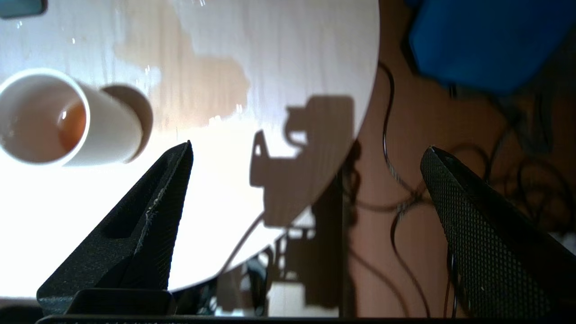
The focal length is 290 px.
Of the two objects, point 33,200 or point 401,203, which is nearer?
point 33,200

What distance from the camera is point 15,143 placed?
0.750 feet

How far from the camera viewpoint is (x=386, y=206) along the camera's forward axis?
0.62m

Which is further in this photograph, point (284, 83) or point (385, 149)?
point (385, 149)

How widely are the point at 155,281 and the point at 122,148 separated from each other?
0.813 ft

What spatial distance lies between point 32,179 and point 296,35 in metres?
0.33

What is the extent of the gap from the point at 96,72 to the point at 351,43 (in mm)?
286

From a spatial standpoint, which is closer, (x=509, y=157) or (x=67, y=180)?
(x=67, y=180)

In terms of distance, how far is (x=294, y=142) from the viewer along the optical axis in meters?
0.32

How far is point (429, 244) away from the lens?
619mm

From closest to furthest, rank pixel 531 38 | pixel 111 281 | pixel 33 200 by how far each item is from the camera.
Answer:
pixel 111 281
pixel 33 200
pixel 531 38

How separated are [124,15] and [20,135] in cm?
17.0

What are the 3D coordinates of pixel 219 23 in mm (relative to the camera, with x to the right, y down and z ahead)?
(-76, -156, 323)

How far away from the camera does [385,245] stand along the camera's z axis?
62.0 centimetres

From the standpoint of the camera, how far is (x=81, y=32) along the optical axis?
0.32m

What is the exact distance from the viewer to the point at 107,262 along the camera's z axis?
0.210 feet

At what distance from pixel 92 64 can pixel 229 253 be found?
0.845ft

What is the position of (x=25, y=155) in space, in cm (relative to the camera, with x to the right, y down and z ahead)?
(-20.7, -0.5, 22.7)

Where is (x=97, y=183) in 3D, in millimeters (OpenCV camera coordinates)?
(-206, 23, 313)

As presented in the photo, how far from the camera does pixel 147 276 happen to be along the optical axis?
0.234ft

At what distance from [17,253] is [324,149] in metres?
0.35

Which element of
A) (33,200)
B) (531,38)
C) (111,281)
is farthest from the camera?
(531,38)

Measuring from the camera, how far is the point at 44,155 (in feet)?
0.79
